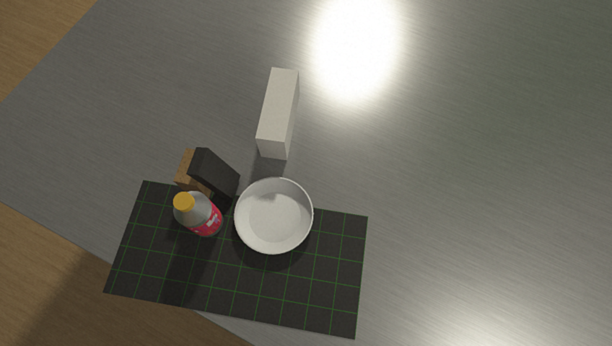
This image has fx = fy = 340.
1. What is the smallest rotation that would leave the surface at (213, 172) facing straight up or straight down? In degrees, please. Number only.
72
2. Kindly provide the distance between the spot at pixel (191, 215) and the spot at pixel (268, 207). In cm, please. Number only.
16.5
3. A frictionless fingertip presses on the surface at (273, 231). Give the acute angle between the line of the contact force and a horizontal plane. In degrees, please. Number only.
90
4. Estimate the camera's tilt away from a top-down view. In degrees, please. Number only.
21
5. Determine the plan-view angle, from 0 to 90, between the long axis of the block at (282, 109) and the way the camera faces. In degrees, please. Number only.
10
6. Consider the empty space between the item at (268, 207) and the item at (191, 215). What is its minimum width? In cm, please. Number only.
2.6
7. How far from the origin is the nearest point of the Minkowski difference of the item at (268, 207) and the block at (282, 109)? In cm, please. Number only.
4.9
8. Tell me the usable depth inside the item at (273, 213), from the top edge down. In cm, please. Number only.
2.2
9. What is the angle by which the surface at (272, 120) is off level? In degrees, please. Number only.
0
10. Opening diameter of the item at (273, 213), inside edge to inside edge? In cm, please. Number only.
14.5
